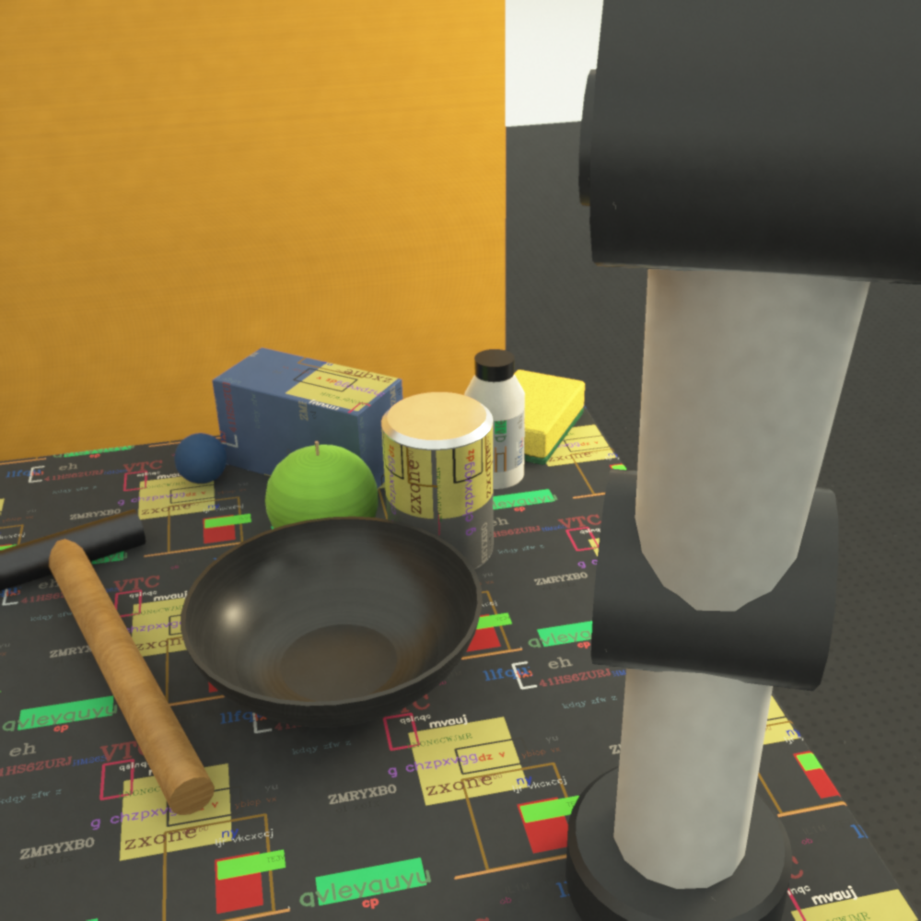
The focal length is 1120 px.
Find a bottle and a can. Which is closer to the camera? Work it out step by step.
Bottle: pixel (505, 412), depth ≈ 83.6 cm
Can: pixel (442, 470), depth ≈ 72.3 cm
Compare the depths: 72.3 < 83.6
Closer to the camera: can
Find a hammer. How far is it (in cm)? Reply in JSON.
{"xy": [115, 646], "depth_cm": 68.0}
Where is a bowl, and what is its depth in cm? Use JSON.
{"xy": [332, 620], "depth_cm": 73.0}
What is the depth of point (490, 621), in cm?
73.3
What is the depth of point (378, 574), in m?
0.745
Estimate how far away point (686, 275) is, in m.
0.301
